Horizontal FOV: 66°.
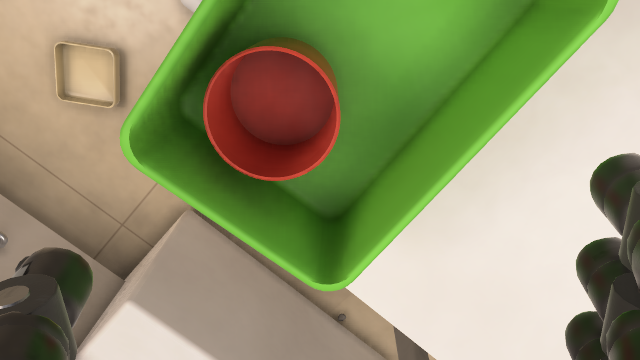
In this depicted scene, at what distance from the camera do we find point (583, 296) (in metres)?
0.459

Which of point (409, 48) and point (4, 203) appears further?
point (4, 203)

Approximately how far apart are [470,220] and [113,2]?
39.97 inches

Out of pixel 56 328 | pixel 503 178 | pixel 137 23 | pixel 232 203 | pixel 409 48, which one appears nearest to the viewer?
pixel 56 328

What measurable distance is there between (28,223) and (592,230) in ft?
4.069

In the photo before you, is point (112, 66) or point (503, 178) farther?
point (112, 66)

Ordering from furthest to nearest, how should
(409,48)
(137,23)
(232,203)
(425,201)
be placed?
1. (137,23)
2. (409,48)
3. (232,203)
4. (425,201)

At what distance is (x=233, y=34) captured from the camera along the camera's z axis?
37.5 cm

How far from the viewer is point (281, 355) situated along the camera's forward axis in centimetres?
112.9

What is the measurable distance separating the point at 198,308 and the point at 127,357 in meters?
0.162

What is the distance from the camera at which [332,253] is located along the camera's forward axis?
37.2cm

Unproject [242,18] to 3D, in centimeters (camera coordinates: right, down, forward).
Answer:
(-5.8, -12.2, 37.0)

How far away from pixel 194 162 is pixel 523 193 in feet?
0.902

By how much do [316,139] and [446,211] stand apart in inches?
5.46

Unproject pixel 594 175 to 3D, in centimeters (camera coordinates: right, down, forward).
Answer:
(6.7, -0.1, 11.9)

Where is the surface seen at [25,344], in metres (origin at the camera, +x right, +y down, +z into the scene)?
(-0.058, 0.032, 0.097)

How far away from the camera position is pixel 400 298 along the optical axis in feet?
1.534

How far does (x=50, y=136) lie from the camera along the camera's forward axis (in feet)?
4.097

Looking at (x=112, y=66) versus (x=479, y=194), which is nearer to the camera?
(x=479, y=194)

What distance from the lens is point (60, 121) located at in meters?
1.233

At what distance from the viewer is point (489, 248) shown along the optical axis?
0.444 meters

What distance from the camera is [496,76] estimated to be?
0.328 metres

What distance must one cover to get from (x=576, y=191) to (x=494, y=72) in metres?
0.155
